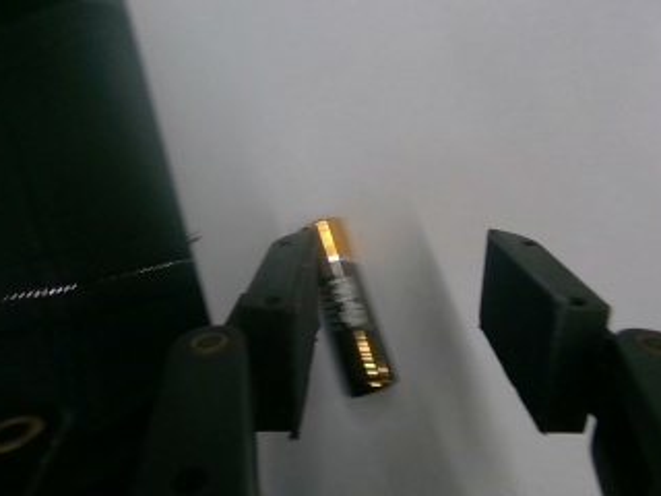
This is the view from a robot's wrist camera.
The dark drop at (27, 207) and the spot at pixel (422, 201) differ in depth, and the closer of them is the spot at pixel (422, 201).
The segment joining the dark drop at (27, 207) and the spot at pixel (339, 410) has a length of 128 mm.
The distance from the camera to the spot at pixel (102, 218) is 156 mm.
Comparing the spot at pixel (339, 410) with the spot at pixel (174, 25), the nearer to the camera is the spot at pixel (339, 410).
